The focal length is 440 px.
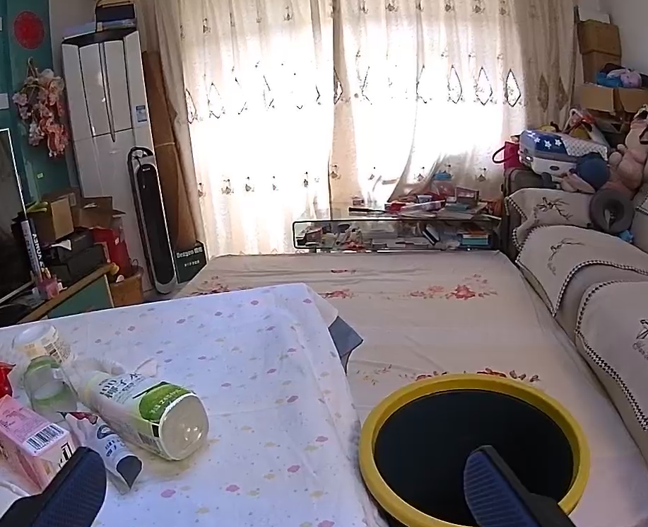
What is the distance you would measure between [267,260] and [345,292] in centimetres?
77.3

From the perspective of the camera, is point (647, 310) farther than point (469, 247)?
No

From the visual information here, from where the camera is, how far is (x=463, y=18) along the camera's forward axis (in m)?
2.423

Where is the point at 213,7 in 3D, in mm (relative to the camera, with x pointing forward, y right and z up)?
(2569, -704, 1806)

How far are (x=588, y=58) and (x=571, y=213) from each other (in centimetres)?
132.2

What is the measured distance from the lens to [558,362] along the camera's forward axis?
51.55 inches

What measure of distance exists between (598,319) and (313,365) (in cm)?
110.8

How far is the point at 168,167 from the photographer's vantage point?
2777mm

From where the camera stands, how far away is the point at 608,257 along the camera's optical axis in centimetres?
142.8

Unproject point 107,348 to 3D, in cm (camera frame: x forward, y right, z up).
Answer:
(49.6, -27.6, -10.2)

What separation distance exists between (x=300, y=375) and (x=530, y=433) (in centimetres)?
27.1

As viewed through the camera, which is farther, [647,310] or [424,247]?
[424,247]

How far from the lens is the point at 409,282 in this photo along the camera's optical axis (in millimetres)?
2063

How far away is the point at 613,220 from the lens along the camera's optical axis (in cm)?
181.0

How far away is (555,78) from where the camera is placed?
95.67 inches

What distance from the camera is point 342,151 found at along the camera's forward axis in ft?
9.375

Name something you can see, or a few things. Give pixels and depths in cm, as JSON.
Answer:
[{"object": "bin", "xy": [424, 458], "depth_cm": 47.3}]

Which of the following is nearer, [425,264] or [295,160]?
[425,264]
